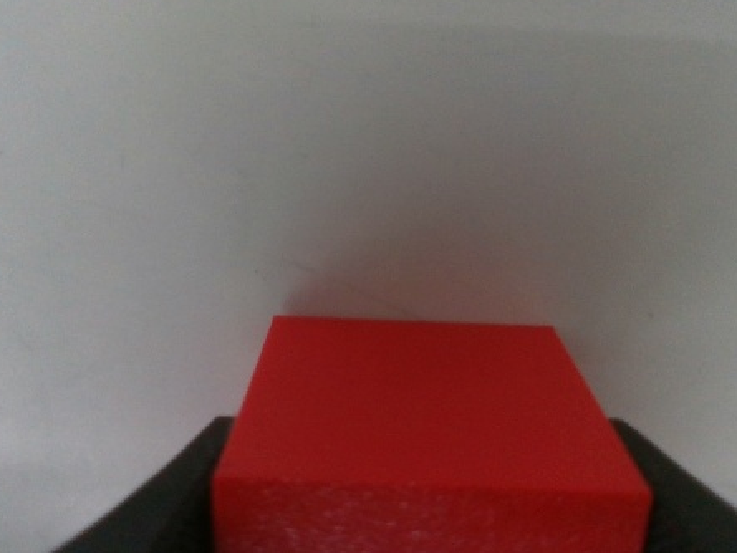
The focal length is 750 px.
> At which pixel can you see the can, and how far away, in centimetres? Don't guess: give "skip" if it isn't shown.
skip
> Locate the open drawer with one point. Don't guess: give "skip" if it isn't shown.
skip
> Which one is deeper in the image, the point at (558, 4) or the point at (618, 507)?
point at (558, 4)
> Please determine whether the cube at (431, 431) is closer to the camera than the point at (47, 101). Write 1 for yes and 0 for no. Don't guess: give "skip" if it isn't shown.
1
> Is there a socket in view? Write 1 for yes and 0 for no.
0
